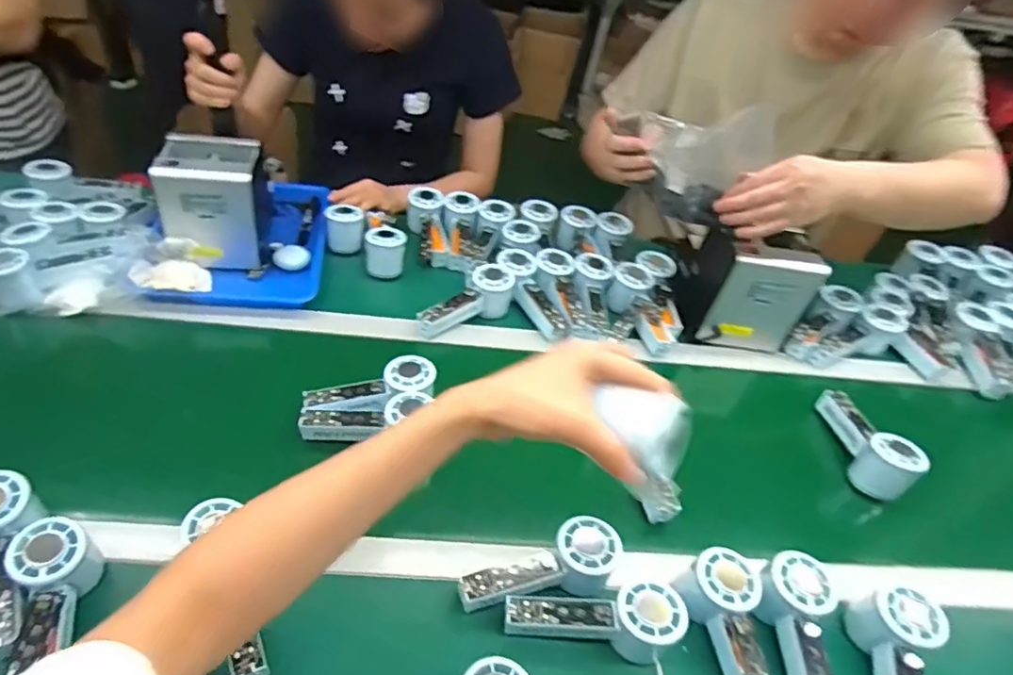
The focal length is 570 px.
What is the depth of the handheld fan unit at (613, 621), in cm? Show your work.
Endpoints: (504, 623), (689, 623)
Real size ≈ 16.5 cm
Size in pixels = 689 - 504 = 185 px
Depth = focal length * real size / size in pixels = 570 * 16.5 / 185 = 50.8 cm
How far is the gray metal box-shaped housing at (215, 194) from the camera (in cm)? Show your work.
Endpoints: (211, 135), (211, 268)
Real size ≈ 18.9 cm
Size in pixels = 268 - 135 = 133 px
Depth = focal length * real size / size in pixels = 570 * 18.9 / 133 = 81.0 cm
